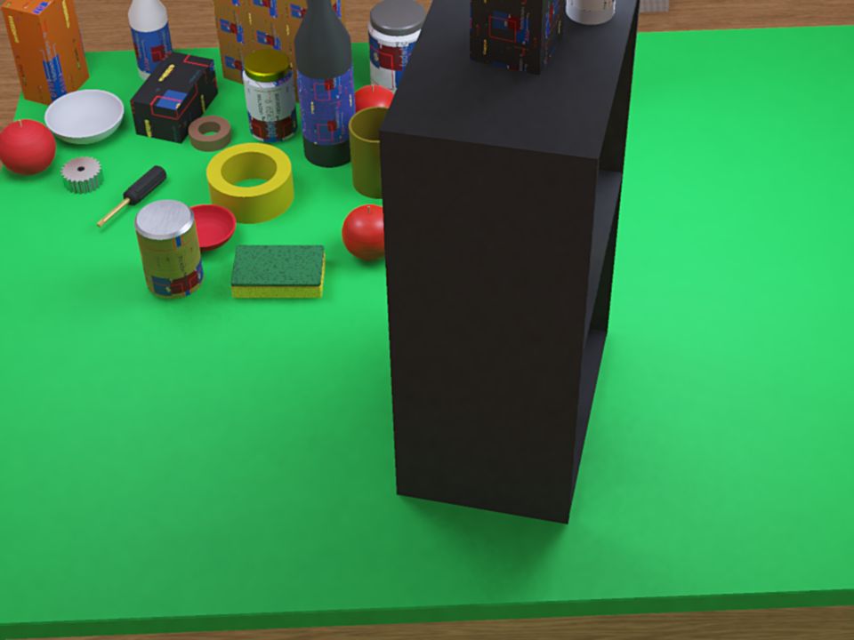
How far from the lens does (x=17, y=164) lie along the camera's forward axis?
6.730 ft

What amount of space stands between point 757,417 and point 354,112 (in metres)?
0.700

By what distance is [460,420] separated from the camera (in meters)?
1.570

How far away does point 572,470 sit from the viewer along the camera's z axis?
158.5 cm

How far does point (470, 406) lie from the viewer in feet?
5.090

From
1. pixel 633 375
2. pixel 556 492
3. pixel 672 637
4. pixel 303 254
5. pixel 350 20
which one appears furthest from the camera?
pixel 350 20

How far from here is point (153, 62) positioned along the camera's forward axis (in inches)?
87.40

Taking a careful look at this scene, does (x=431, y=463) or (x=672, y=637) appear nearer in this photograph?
(x=431, y=463)

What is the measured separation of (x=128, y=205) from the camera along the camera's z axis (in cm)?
204.5

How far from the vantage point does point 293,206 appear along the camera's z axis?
2.038 metres

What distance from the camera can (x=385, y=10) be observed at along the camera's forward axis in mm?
2137

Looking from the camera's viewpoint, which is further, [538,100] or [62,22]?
[62,22]

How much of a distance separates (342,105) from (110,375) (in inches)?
19.38

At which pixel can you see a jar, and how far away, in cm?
(392,39), 211.6 cm

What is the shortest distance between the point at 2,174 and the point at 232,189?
0.353 metres

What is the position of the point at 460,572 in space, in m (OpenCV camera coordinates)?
(0.036, 0.271, 1.608)

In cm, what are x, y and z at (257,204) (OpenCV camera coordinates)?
(-22.4, -15.4, 199.1)

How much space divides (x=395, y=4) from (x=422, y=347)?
0.801 metres
